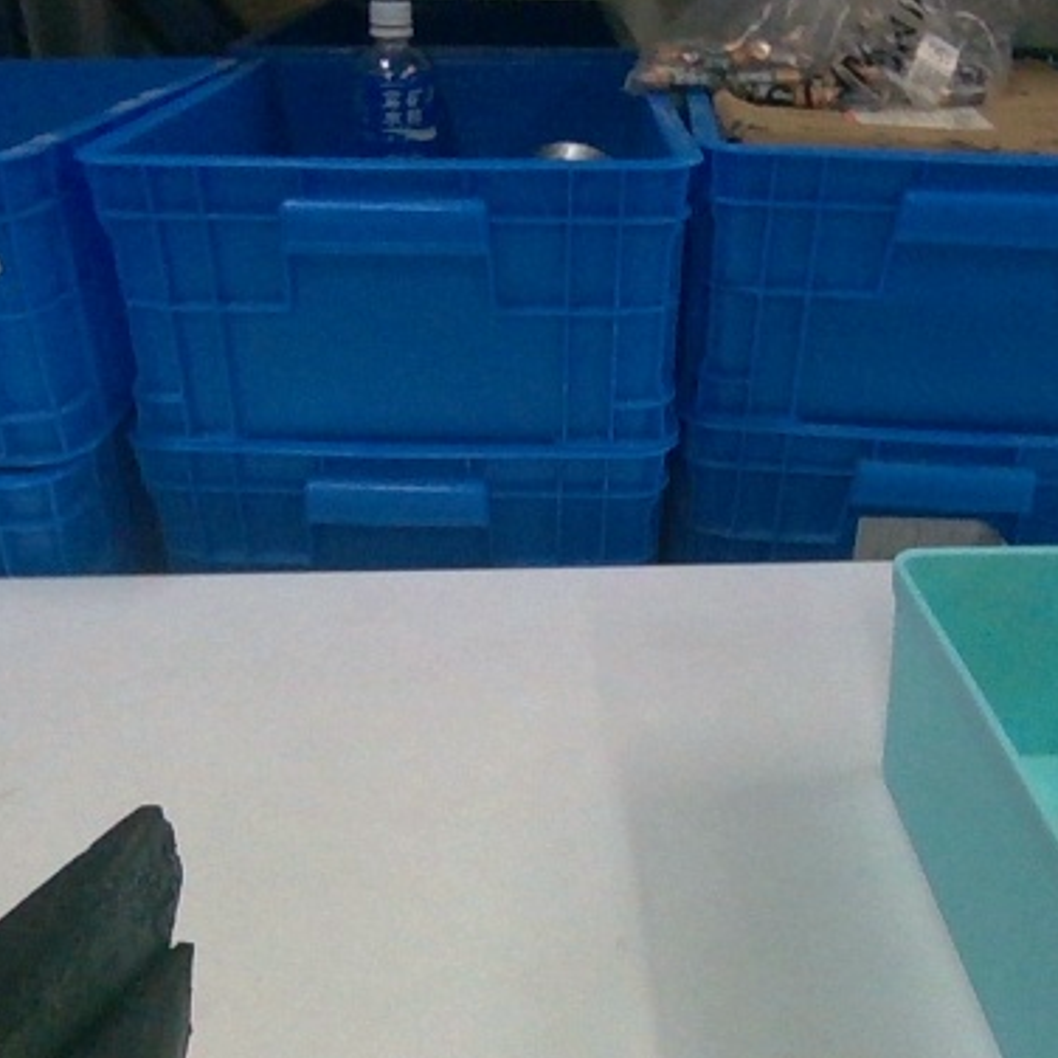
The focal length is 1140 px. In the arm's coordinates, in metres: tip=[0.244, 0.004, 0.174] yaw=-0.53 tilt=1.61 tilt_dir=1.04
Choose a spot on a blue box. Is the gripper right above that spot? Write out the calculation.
Blue box: pixel (974, 792)
Where the gripper would land: below the picture
Error right in the picture ≈ 0.129 m
Error up in the picture ≈ 0.208 m
Picture right, in the arm's axes = (cos(yaw), sin(yaw)) = (cos(-0.53), sin(-0.53)) = (0.863, -0.506)
Picture up, in the arm's axes = (-sin(yaw), cos(yaw)) = (0.506, 0.863)
Move = error right × picture right + error up × picture up = 0.129 × (0.863, -0.506) + 0.208 × (0.506, 0.863) = (0.217, 0.114) m
Goal = tip + move = (0.244, 0.004) + (0.217, 0.114) = (0.461, 0.118) m
Distance to move = √(0.217² + 0.114²) = 0.245 m
Lined up (within 0.02 m)? 0.245 ≥ 0.02, so no
